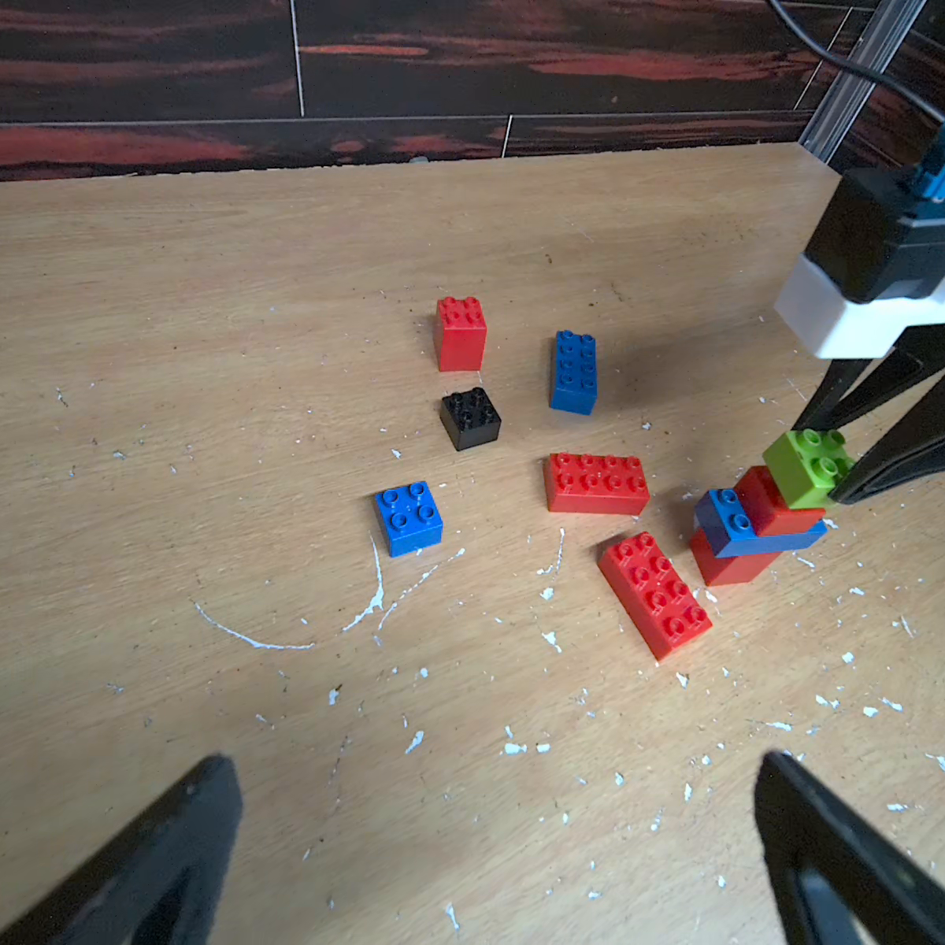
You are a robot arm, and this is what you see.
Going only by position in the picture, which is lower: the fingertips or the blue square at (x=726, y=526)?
the fingertips

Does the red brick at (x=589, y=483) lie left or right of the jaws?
right

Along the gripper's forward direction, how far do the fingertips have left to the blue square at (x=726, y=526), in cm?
about 18.3 centimetres

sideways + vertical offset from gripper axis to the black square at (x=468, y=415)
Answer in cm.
left by 0.8 centimetres, then down by 3.8 centimetres

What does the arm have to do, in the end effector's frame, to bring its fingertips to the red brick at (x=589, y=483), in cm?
right by 6.8 centimetres, then down by 6.8 centimetres, then forward by 23.4 centimetres

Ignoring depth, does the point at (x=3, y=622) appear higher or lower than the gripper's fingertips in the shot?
higher

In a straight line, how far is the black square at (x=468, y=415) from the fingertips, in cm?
about 27.2 centimetres

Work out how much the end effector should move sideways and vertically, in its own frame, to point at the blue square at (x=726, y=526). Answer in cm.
right by 13.3 centimetres, then down by 6.5 centimetres

